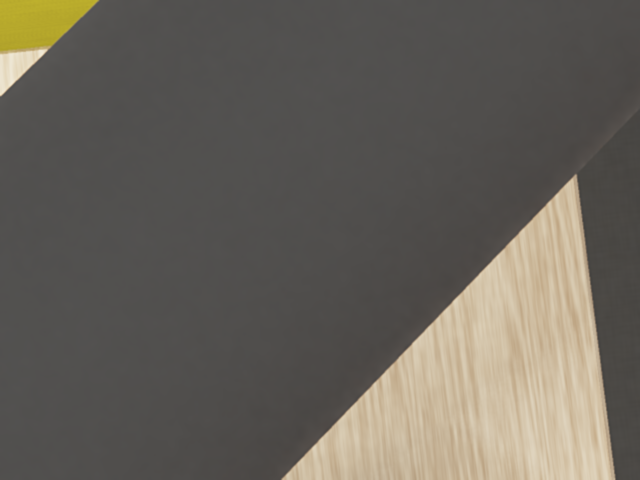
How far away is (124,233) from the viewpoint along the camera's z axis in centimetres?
27.4

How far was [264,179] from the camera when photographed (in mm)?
276

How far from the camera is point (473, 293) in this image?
99.5 centimetres

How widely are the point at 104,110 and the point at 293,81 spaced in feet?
0.091

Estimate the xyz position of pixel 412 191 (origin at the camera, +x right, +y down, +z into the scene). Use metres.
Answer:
(0.014, -0.007, 0.284)

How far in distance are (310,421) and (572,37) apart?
7.0 cm

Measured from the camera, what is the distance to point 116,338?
0.272 meters

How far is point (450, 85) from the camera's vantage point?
0.929ft

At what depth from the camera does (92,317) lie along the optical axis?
0.893 ft

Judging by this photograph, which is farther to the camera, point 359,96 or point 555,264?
point 555,264

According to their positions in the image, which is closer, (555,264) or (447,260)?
(447,260)

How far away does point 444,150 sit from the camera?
0.933 feet

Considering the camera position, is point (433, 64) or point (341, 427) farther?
point (341, 427)

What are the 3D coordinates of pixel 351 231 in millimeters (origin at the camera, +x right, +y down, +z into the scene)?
(5, -1, 281)

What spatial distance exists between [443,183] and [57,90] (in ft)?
0.193

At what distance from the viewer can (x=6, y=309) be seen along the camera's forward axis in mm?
272

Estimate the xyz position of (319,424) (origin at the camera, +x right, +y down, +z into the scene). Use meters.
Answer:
(0.000, 0.029, 0.300)

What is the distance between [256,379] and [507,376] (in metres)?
0.720

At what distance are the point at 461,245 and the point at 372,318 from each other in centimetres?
1.8

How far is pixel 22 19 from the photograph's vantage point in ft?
5.425
